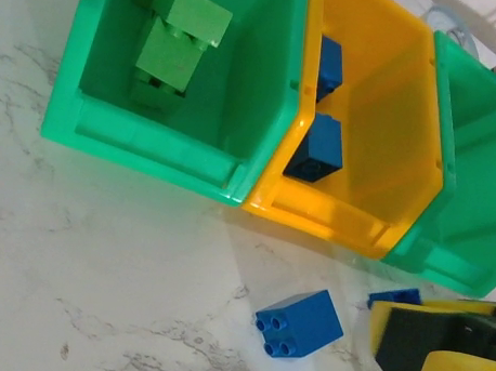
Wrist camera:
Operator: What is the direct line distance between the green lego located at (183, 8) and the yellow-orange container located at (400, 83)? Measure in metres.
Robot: roughly 0.197 metres
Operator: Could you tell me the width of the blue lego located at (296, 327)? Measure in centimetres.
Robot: roughly 4.8 centimetres
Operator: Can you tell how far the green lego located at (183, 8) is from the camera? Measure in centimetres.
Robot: roughly 21.6 centimetres
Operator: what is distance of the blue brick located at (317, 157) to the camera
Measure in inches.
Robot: roughly 11.6 inches
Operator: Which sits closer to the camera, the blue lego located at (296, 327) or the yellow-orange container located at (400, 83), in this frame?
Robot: the blue lego
